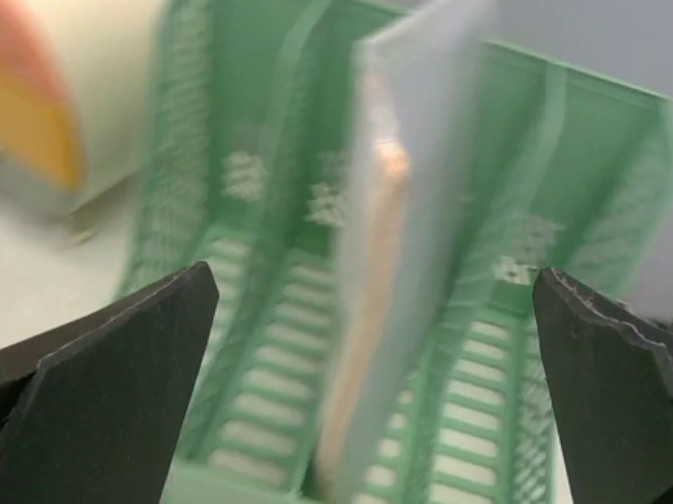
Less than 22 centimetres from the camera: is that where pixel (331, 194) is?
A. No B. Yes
A.
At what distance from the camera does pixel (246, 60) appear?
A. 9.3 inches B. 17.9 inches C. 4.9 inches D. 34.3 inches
B.
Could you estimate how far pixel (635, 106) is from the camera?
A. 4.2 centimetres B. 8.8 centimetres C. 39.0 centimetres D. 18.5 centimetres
C.
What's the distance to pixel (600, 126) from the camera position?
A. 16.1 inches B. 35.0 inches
A.
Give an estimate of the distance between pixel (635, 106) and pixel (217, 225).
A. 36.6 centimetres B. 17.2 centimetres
A.
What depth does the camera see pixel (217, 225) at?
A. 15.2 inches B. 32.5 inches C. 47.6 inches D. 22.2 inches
D.
